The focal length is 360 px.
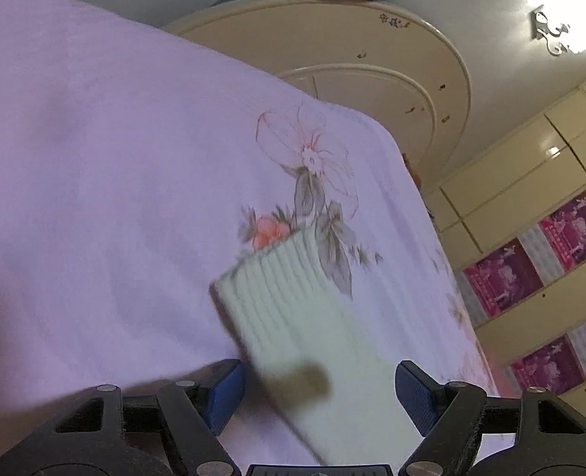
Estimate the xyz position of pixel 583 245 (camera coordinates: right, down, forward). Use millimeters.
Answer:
(1931, -18, 1813)

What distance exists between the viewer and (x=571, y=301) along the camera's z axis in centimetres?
185.0

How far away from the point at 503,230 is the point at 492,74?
47.92 inches

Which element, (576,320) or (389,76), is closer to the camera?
(389,76)

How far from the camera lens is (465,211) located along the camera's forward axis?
7.596 feet

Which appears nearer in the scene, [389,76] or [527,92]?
[389,76]

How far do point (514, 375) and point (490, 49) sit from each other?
2.108 metres

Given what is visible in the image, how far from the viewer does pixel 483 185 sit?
2.241 m

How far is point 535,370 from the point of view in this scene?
1.956 meters

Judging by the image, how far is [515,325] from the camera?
206.9cm

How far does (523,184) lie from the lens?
2.077m

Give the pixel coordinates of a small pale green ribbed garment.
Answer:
[301, 334]

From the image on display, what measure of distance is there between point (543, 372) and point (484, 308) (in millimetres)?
664

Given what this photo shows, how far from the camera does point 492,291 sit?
2183mm

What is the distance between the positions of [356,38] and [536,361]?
2.334 meters

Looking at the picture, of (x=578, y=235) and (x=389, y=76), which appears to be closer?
(x=389, y=76)

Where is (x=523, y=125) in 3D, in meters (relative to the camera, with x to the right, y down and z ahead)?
(1.553, -0.832, 2.008)

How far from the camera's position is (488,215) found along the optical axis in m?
2.221

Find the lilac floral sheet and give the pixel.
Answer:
(81, 190)
